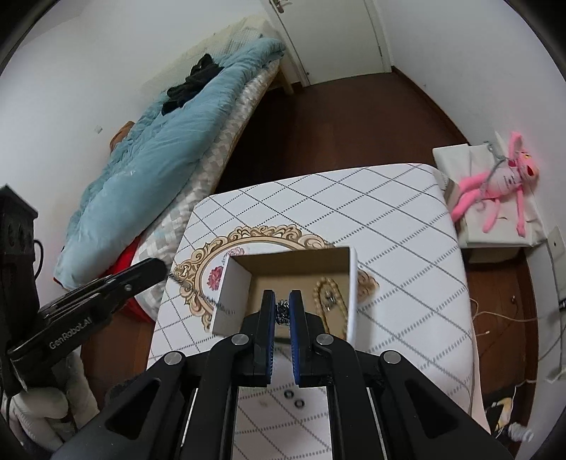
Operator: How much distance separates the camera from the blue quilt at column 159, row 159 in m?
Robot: Maybe 0.530 metres.
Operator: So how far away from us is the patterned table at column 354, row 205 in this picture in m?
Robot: 0.365 metres or so.
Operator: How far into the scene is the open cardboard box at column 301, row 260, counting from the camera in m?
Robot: Estimated at 0.299 metres.
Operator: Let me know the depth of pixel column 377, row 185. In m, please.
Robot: About 0.366 metres.
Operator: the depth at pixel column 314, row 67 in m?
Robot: It's roughly 1.626 metres from the lens.
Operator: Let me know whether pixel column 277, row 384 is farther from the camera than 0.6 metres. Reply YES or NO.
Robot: NO
